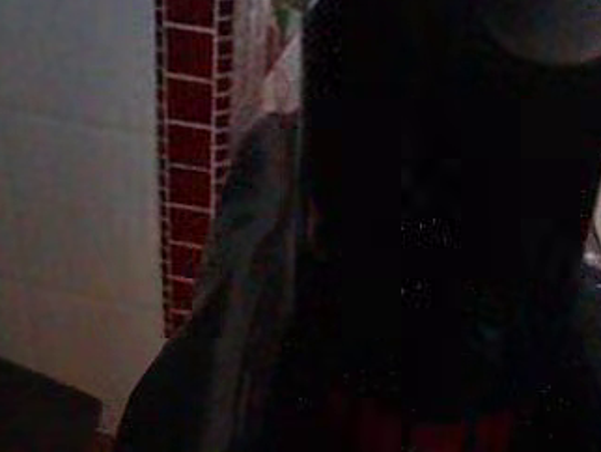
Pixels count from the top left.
Of the two, point column 55, row 395 and point column 36, row 189, which one is farther back?
Answer: Point column 55, row 395, it's more distant.
What's the depth to point column 84, row 254? Use cm.
Answer: Depth: 86.8 centimetres.
i need the depth for point column 551, row 404
Use cm.
Answer: About 6.5 centimetres from the camera.
Not the pixel distance, the real one: how far is point column 84, row 254 from point column 36, row 189? Use cm.
Answer: They're about 9.0 centimetres apart.
Estimate depth: point column 36, row 249. Use cm.
Answer: 88.3 centimetres from the camera.
